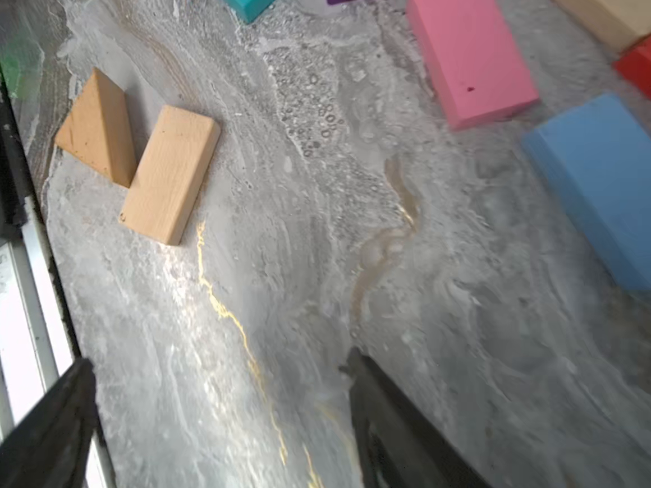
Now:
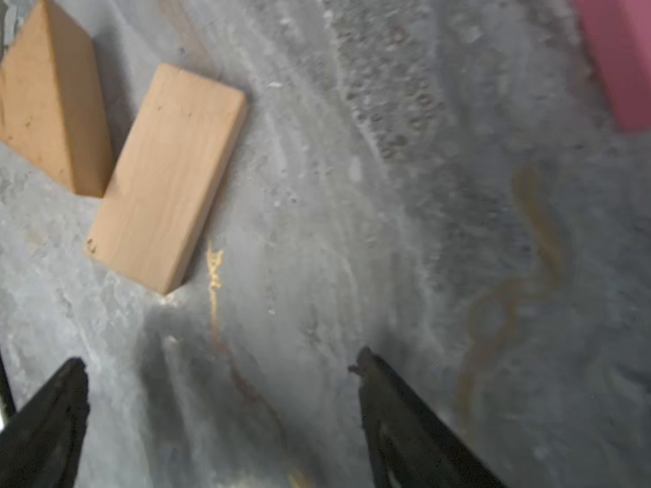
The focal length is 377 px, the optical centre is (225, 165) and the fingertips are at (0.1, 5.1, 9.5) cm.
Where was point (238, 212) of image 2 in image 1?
[214, 196]
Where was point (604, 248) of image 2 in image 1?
[443, 205]
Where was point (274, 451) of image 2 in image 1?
[238, 347]
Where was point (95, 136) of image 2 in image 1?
[125, 151]
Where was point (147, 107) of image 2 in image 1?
[156, 132]
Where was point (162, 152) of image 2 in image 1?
[165, 158]
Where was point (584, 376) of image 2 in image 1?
[432, 287]
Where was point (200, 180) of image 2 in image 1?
[188, 173]
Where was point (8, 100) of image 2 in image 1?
[75, 129]
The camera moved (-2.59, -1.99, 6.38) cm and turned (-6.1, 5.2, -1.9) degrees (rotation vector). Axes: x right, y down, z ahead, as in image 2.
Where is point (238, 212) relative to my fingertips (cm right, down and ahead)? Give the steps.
Match in image 1: (214, 196)
Lens distortion: small
Without the rotation = (214, 196) rotated by (6.1, -5.2, 1.9) degrees = (179, 155)
Parallax in x = 179 - 238 = -59 px
Pixels from centre = 179 - 225 = -46 px
Depth = (focal length · move right - pixels from centre · move ahead) / parallax = (377 · (-2.59) - (-46) · 6.38) / (-59) = (-976.43 - (-293.48)) / (-59) = -682.95 / (-59) = 11.6 cm
Right of the camera = (x - centre x) · depth / focal length = (238 - 225) · 11.6 / 377 = 0.4 cm
Down from the camera = (y - centre y) · depth / focal length = (212 - 165) · 11.6 / 377 = 1.4 cm
From the fingertips = (right, down, depth) - fingertips = (0.4, 1.4, 11.6) - (0.1, 5.1, 9.5) = (0.3, -3.7, 2.1) cm
Would closing now pinch that exact spot? no
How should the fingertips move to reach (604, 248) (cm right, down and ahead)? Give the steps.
Match in image 1: (443, 205)
Lens distortion: small
Without the rotation = (443, 205) rotated by (6.1, -5.2, 1.9) degrees = (398, 170)
Parallax in x = 398 - 604 = -206 px
Pixels from centre = 398 - 225 = 173 px
Depth = (focal length · move right - pixels from centre · move ahead) / parallax = (377 · (-2.59) - 173 · 6.38) / (-206) = (-976.43 - 1103.74) / (-206) = -2080.17 / (-206) = 10.1 cm
Right of the camera = (x - centre x) · depth / focal length = (604 - 225) · 10.1 / 377 = 10.2 cm
Down from the camera = (y - centre y) · depth / focal length = (248 - 165) · 10.1 / 377 = 2.2 cm
From the fingertips = (right, down, depth) - fingertips = (10.2, 2.2, 10.1) - (0.1, 5.1, 9.5) = (10.1, -2.9, 0.6) cm
Would closing now pinch that exact spot? no
